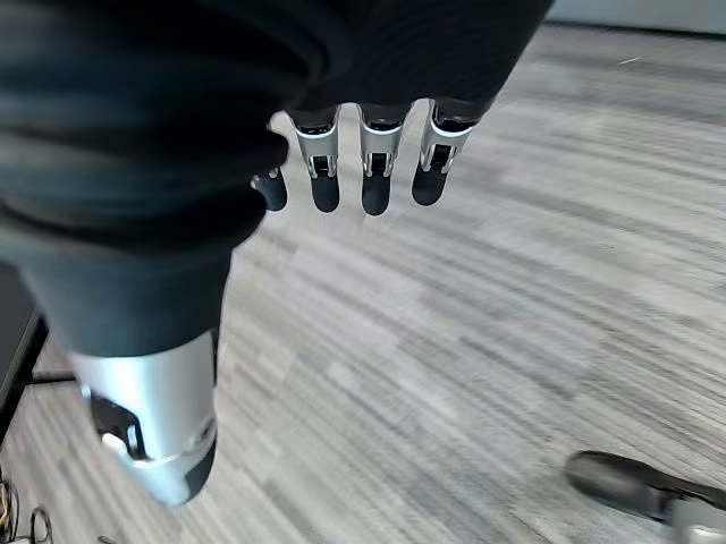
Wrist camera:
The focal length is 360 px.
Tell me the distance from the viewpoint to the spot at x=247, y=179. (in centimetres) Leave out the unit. 7
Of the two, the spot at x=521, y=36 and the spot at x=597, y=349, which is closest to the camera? spot at x=521, y=36
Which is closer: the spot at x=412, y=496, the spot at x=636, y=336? spot at x=636, y=336
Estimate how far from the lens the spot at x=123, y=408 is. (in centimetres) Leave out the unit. 7
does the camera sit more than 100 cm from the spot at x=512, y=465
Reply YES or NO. NO.
